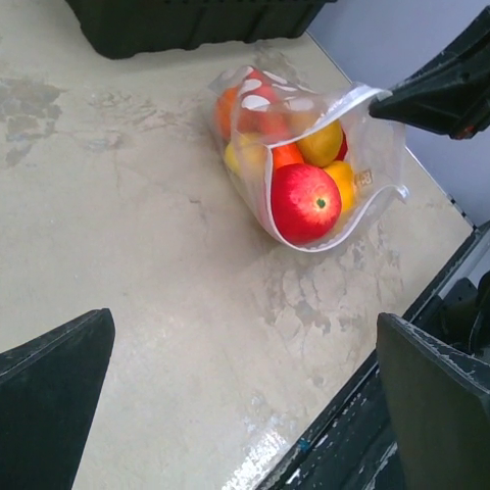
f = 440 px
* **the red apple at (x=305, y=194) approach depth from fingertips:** 22 centimeters
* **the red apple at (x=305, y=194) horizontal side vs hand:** Right
